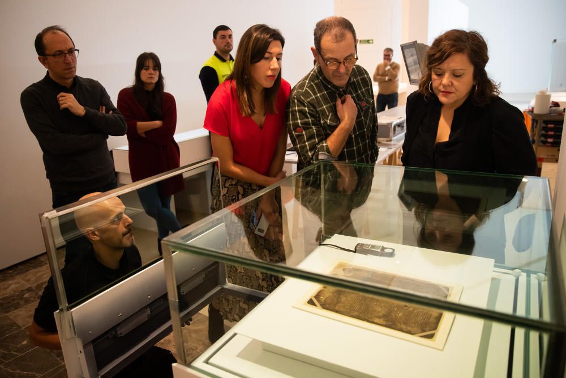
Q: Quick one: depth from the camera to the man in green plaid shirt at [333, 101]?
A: around 3.03 metres
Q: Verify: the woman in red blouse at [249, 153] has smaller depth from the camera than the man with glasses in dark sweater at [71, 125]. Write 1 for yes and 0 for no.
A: 1
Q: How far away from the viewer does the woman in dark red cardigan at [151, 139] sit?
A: around 4.62 metres
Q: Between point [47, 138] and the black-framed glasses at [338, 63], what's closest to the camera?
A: the black-framed glasses at [338, 63]
